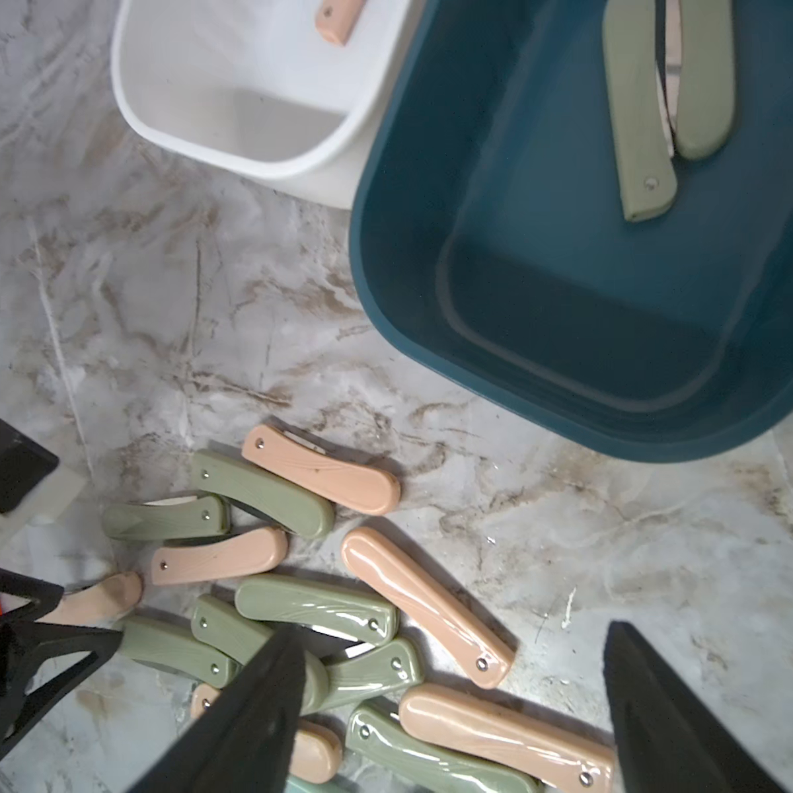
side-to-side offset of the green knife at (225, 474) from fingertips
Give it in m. 0.13 m left
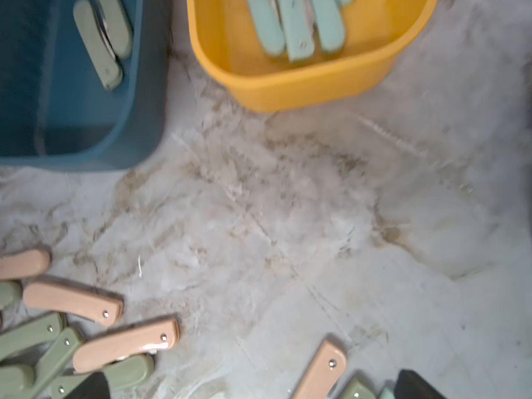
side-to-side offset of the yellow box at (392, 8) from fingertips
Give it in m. 0.11 m right
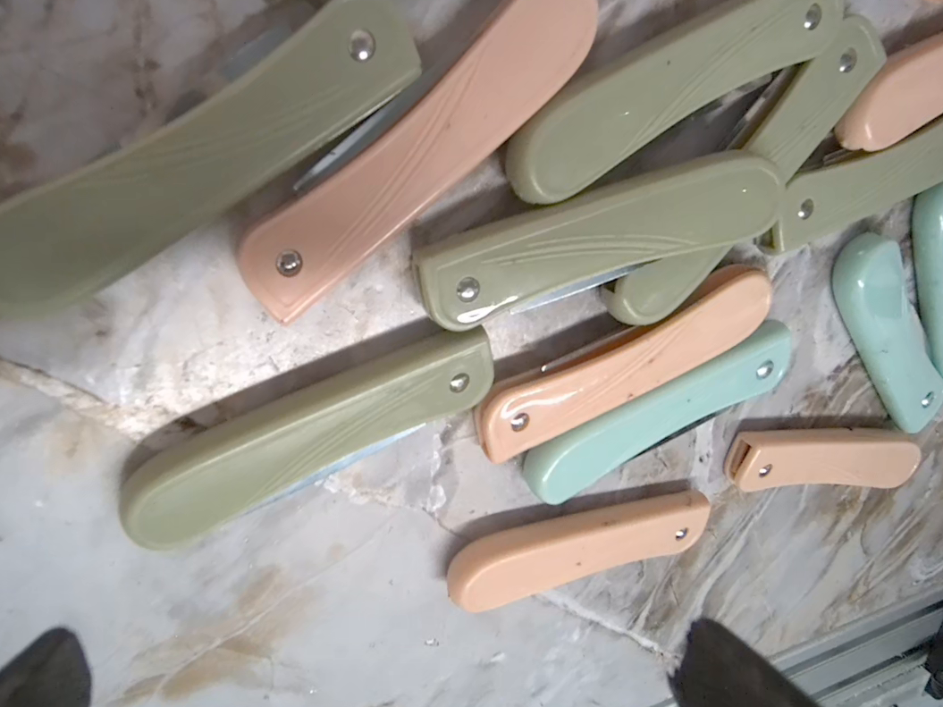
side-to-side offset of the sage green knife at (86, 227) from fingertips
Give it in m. 0.06 m left
